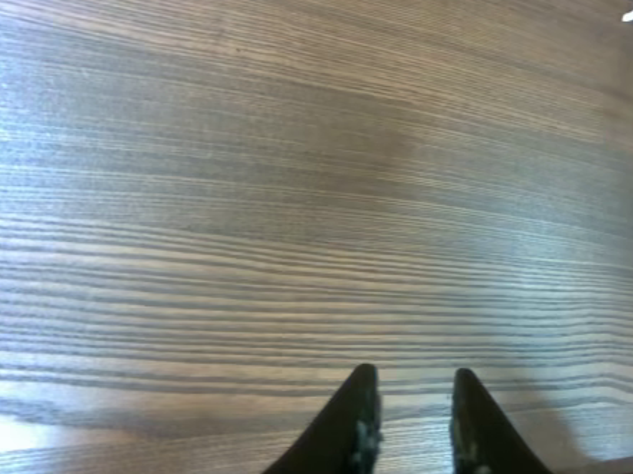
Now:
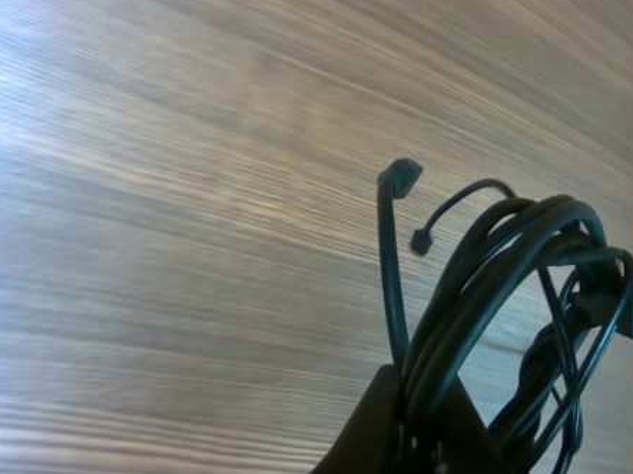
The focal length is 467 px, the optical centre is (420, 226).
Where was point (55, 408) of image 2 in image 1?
[140, 229]
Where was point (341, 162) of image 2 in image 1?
[320, 9]
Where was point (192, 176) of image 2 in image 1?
[202, 34]
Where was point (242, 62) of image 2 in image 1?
out of view
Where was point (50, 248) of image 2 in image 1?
[108, 102]
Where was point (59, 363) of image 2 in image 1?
[135, 192]
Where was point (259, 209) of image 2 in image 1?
[262, 56]
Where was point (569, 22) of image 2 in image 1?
out of view
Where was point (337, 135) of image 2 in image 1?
out of view
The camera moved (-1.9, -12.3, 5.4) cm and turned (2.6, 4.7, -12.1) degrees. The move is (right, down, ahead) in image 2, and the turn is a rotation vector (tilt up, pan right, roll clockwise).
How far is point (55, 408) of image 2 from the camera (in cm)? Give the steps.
Match in image 1: (140, 229)
Lens distortion: small
Without the rotation = (140, 229) rotated by (-2.6, -4.7, 12.1) degrees = (90, 185)
Shift in y = 185 − 408 = -223 px
Pixels from centre = 185 − 226 = -41 px
Depth = (focal length × move down − pixels from centre × move ahead) ÷ shift = (467 × (-12.3) − (-41) × 5.4) ÷ (-223) = (-5744.1 − (-221.4)) ÷ (-223) = -5522.7 ÷ (-223) = 24.8 cm
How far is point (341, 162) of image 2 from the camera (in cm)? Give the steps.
Match in image 1: (320, 9)
Lens distortion: small
Without the rotation = (320, 9) rotated by (-2.6, -4.7, 12.1) degrees = (328, 11)
Shift in y = 11 − 162 = -151 px
Pixels from centre = 11 − 226 = -215 px
Depth = (focal length × move down − pixels from centre × move ahead) ÷ shift = (467 × (-12.3) − (-215) × 5.4) ÷ (-151) = (-5744.1 − (-1161)) ÷ (-151) = -4583.1 ÷ (-151) = 30.4 cm
